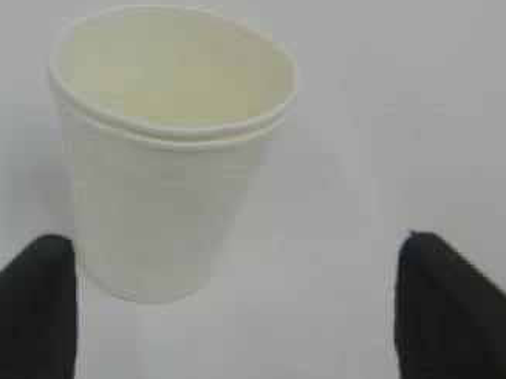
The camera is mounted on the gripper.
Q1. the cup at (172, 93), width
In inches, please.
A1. 2.6 inches

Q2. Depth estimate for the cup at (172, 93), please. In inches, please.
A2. 10.7 inches

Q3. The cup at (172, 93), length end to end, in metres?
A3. 0.098 metres

